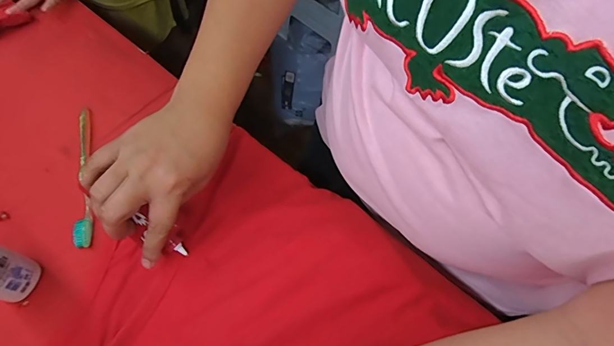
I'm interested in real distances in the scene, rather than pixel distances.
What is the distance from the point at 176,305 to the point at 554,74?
13.75 inches

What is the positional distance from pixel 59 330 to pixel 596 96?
1.518 feet

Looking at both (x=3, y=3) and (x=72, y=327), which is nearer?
(x=72, y=327)

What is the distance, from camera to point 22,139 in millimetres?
469

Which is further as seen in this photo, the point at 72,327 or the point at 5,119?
the point at 5,119

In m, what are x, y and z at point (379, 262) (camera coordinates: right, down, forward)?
(0.073, 0.090, 0.394)

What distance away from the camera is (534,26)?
16.8 centimetres

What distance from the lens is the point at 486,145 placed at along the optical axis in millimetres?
200

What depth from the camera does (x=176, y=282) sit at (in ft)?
1.247

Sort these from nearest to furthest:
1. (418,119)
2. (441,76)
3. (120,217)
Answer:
(441,76)
(418,119)
(120,217)

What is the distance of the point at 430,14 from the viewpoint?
19.2 cm

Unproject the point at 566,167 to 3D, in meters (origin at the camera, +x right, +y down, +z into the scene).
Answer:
(0.113, -0.002, 0.168)

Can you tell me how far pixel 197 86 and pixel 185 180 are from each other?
8.9 centimetres

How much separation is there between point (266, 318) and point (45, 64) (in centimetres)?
45.0

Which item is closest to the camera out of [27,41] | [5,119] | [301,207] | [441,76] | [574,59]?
[574,59]

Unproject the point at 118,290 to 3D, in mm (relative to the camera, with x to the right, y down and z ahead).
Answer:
(-195, 121, 399)

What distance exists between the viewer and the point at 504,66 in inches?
7.18

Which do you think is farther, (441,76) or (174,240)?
(174,240)

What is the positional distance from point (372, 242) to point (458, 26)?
0.859 ft

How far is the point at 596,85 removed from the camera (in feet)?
0.490

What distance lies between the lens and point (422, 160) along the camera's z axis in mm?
274

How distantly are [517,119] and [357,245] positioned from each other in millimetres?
245

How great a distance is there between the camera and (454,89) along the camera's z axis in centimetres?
20.6
